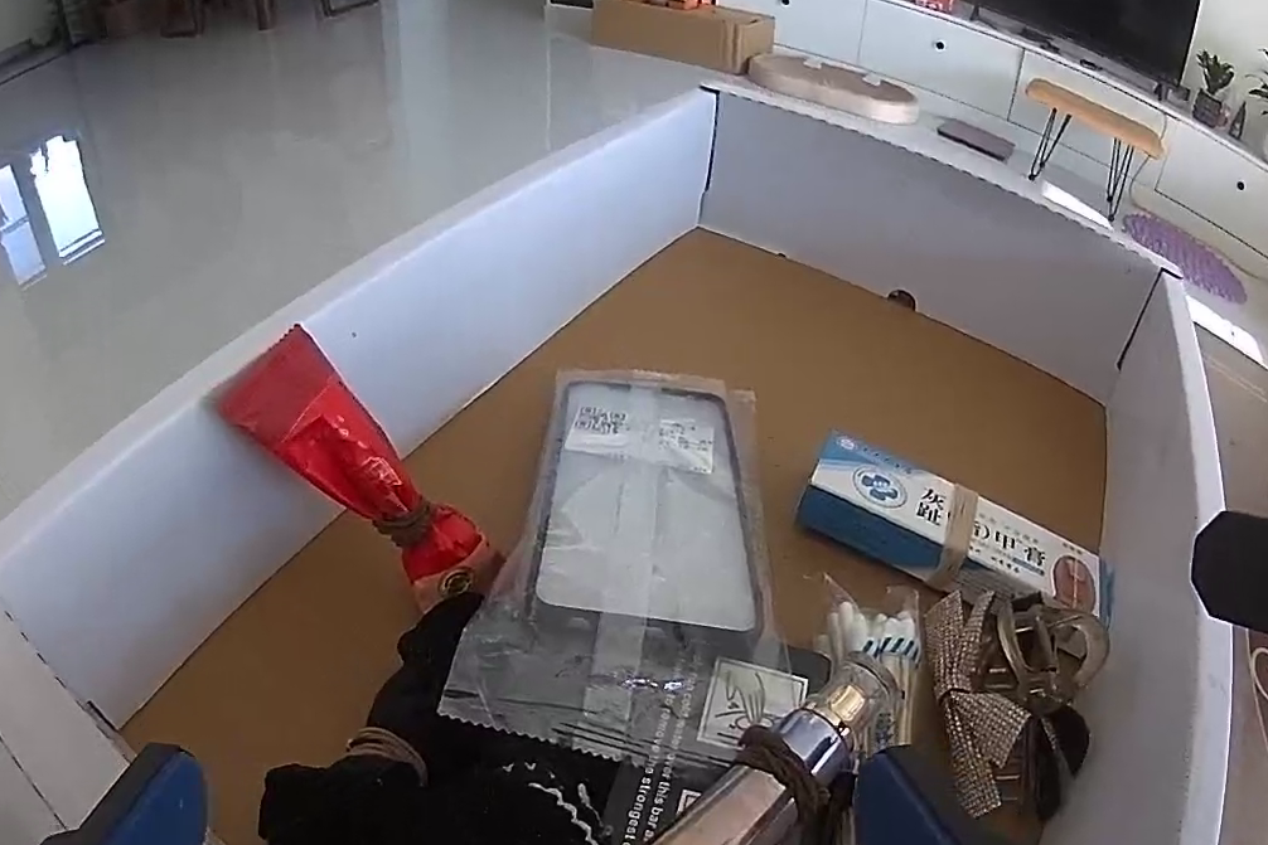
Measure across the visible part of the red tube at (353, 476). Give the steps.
True size ~ 8.3 cm
Endpoints: (254, 363), (440, 575)
Size in the image = sqrt((440 - 254)**2 + (575 - 363)**2) = 282 px
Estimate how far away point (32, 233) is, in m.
1.769
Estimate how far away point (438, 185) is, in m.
1.803
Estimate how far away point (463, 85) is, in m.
2.338
